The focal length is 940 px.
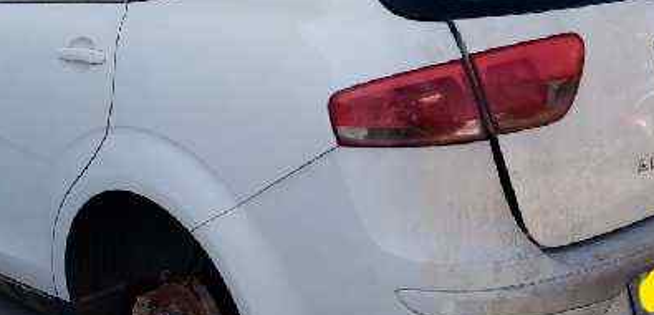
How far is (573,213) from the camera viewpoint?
6.85 ft

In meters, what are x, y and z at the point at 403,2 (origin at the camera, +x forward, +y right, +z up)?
(1.98, 0.16, 0.33)

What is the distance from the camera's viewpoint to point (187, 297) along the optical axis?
2.57m

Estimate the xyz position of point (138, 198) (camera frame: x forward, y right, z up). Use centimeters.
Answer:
(251, -50, -11)

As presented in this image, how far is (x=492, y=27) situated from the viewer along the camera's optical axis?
199 centimetres

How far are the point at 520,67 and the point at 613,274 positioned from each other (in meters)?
0.52

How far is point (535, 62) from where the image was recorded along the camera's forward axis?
6.54 ft

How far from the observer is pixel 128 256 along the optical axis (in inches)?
111

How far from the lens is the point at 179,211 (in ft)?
7.59

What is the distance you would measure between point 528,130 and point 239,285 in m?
0.78

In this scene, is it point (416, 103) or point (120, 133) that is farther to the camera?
point (120, 133)

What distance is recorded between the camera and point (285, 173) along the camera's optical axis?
2.09 meters

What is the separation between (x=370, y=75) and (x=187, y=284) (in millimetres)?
934

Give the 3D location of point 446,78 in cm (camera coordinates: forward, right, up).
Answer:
(194, 25, 16)

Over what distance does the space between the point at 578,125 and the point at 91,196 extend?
4.33ft

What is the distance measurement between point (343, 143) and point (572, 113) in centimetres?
51

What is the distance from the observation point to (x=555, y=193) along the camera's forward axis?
2055mm

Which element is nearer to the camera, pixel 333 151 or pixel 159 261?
pixel 333 151

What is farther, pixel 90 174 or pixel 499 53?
pixel 90 174

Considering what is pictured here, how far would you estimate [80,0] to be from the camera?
8.60 ft

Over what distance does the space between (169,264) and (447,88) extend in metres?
1.16
